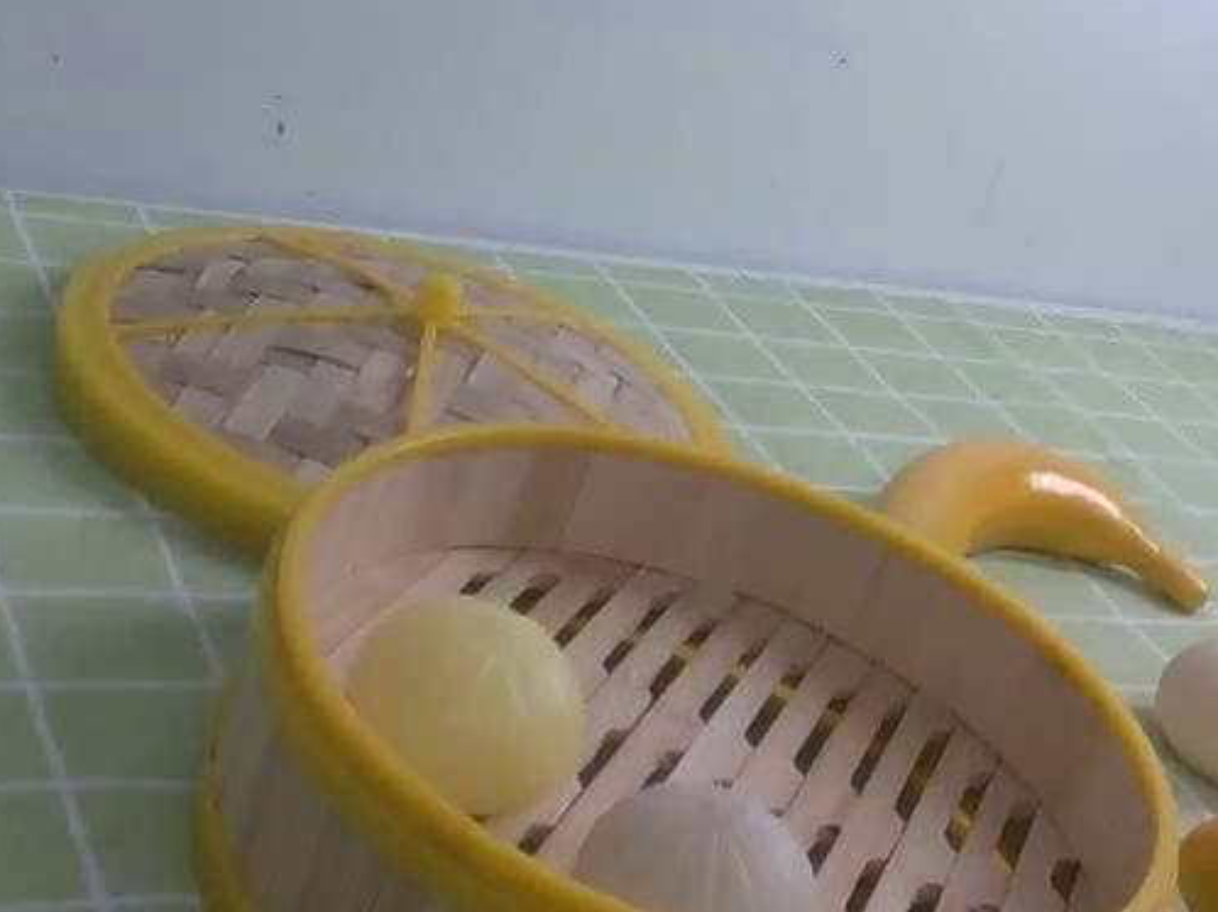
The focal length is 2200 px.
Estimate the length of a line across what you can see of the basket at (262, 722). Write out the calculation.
Actual size: about 22.5 cm
Opposite edges: (209, 757), (1155, 757)
Apparent size = 1155 - 209 = 946 px
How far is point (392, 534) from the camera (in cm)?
56.0
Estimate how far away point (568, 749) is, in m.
0.498
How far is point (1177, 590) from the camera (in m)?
0.783
